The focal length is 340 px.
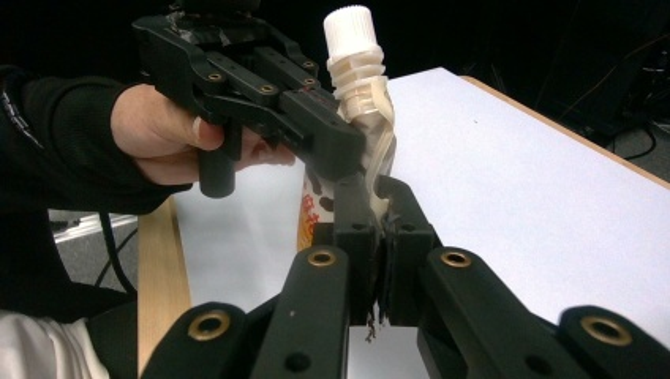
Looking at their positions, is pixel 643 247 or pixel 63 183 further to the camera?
pixel 643 247

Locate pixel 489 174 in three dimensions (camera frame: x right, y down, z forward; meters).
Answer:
(0.185, -0.017, 0.410)

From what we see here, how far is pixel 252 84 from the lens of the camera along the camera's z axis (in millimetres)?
143

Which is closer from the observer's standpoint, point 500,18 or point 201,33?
point 201,33

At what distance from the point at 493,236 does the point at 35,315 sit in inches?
17.82

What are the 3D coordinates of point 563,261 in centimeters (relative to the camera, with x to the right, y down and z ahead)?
(21.0, 6.6, 31.3)

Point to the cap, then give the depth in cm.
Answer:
[350,27], 11.6 cm

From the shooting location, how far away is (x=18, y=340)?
283mm

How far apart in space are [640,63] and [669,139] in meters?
0.529

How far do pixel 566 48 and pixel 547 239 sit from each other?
1298 mm

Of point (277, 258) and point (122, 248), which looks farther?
point (122, 248)

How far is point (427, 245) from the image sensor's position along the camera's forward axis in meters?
0.077

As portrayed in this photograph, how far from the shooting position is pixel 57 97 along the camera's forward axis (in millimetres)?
223

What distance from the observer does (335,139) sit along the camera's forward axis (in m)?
0.123

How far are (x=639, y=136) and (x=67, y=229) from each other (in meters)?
2.395

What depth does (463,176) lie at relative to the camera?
40.9 cm

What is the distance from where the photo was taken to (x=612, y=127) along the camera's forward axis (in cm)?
141.5

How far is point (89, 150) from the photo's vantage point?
0.224 metres
